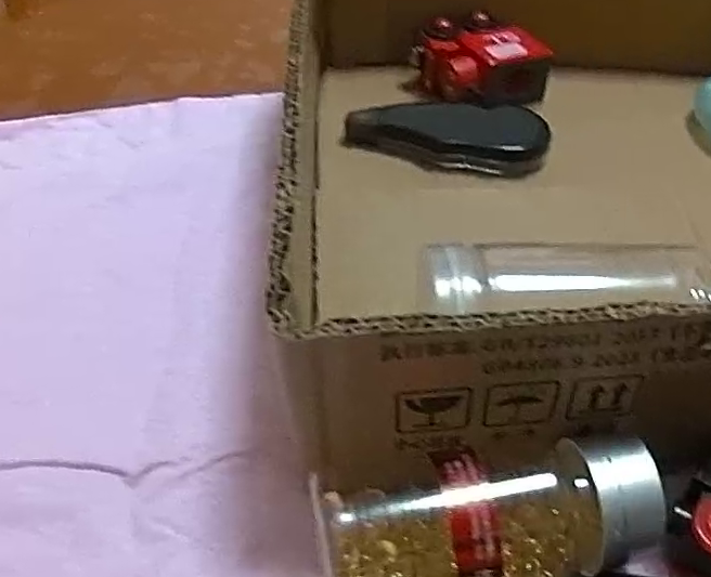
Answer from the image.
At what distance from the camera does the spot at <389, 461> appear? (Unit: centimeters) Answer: 22.5 centimeters.
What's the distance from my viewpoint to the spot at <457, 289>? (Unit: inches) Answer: 8.5 inches.
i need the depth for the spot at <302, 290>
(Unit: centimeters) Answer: 22.3 centimeters.
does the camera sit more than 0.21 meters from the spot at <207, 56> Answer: Yep.
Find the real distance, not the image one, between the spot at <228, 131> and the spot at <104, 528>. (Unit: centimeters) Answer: 21.0 centimeters.
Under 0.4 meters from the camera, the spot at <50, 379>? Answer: Yep.
